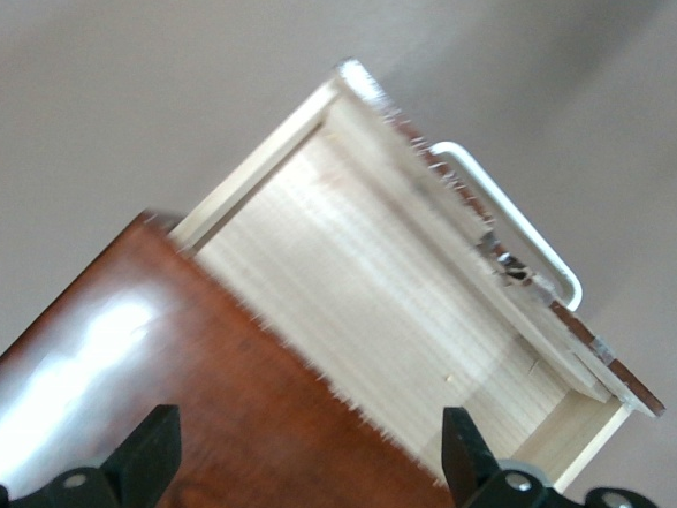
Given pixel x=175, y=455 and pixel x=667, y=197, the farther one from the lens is pixel x=667, y=197.
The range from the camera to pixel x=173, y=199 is 439 millimeters.
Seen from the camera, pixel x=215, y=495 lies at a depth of 247 millimeters.
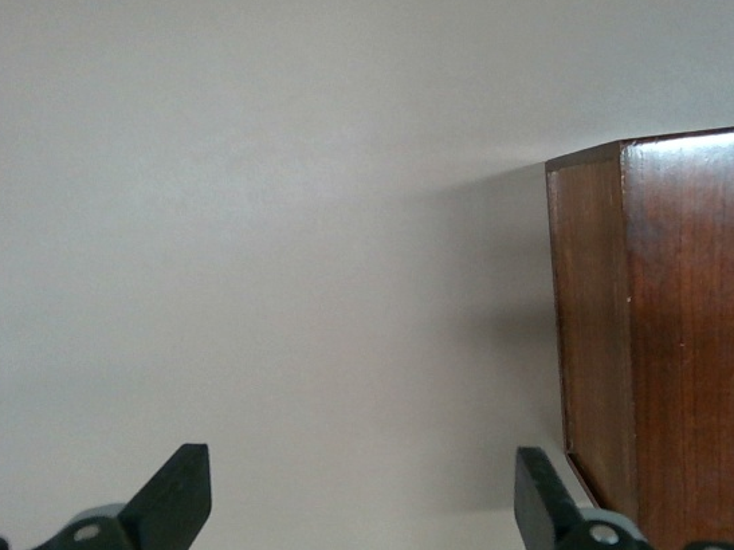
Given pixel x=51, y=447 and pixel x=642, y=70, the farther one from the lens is pixel x=51, y=447.
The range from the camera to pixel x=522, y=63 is 549 millimeters.
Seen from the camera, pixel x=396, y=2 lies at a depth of 552 millimeters.
